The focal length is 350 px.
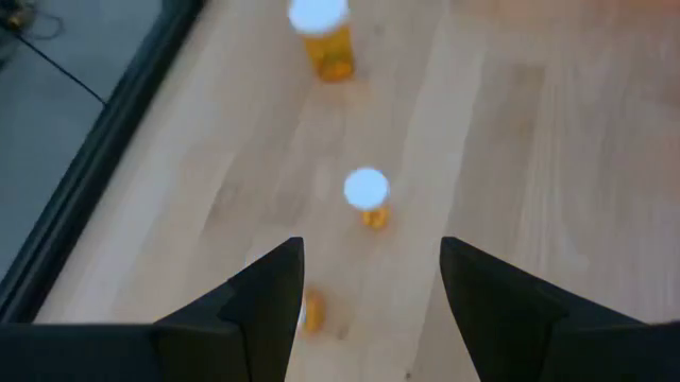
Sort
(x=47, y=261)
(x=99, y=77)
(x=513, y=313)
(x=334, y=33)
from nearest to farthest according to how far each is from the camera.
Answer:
(x=513, y=313), (x=334, y=33), (x=47, y=261), (x=99, y=77)

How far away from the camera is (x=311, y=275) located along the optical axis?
25.3 centimetres

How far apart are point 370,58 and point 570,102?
164 millimetres

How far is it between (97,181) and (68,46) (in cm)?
191.0

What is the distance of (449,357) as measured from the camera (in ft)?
0.720

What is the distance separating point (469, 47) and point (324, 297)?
0.782ft

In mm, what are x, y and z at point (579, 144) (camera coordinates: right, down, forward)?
(173, -36, 249)

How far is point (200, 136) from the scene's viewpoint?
313 millimetres

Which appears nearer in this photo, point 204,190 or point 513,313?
point 513,313

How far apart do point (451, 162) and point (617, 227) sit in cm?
11.6

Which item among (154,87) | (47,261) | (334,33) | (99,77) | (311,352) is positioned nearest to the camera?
(311,352)

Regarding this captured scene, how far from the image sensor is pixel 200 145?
310 mm

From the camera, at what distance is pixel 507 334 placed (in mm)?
71

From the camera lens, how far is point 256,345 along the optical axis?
66 mm

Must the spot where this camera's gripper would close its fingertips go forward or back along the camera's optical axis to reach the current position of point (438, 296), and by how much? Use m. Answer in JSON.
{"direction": "forward", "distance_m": 0.123}

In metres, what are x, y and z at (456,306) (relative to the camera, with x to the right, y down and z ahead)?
(0.031, 0.031, 0.094)

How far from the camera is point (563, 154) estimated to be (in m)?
0.249

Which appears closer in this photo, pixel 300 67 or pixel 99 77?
pixel 300 67

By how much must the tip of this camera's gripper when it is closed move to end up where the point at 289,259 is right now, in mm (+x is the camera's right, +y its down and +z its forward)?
(-24, -2, -21)

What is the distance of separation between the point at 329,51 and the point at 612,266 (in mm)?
254

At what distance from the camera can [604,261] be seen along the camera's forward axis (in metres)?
0.221

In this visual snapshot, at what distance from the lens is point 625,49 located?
26.6cm

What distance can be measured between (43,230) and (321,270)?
0.799 ft

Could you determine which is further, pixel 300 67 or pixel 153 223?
pixel 300 67

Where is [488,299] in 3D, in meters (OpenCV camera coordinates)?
(0.033, 0.024, 0.077)

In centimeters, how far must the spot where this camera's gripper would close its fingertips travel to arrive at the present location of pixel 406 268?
14.2

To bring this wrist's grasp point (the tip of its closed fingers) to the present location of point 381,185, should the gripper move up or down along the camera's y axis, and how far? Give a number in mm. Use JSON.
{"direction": "up", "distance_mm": 24}
